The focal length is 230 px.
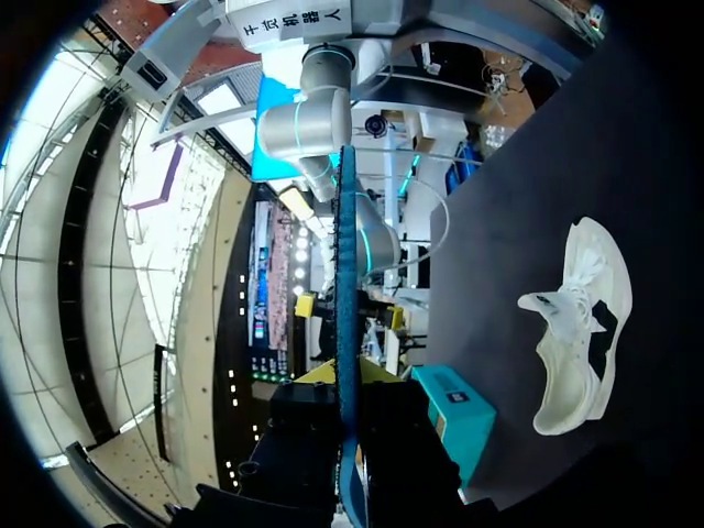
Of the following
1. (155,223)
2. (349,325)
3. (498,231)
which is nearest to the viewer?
(349,325)

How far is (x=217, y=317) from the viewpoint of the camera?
5.067 m

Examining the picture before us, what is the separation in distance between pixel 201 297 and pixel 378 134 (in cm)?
518.5

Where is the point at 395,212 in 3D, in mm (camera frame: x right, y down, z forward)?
(477, -594, 2345)

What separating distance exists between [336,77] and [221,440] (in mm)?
7590

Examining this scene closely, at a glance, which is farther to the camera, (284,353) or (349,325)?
(284,353)

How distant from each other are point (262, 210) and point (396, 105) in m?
5.618

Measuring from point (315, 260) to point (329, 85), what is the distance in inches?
246.29

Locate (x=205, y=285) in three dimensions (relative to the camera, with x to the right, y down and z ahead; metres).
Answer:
(-3.565, 0.385, 4.947)

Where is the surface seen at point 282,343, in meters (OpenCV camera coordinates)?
(-1.956, 2.142, 6.315)

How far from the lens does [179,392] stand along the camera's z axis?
417.3cm

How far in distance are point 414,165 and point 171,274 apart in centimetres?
577.2

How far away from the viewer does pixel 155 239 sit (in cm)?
361.1

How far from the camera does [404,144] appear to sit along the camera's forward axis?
8.872 ft

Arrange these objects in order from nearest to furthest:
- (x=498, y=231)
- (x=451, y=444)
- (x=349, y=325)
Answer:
(x=349, y=325) < (x=451, y=444) < (x=498, y=231)

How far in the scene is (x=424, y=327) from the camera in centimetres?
255.8

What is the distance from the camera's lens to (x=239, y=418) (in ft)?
17.722

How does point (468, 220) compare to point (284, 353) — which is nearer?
point (468, 220)

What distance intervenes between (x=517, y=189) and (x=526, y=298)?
340 mm

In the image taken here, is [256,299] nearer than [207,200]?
No

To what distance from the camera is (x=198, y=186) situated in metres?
4.308

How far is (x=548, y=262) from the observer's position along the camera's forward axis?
0.309 metres

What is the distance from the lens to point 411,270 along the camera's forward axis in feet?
11.209
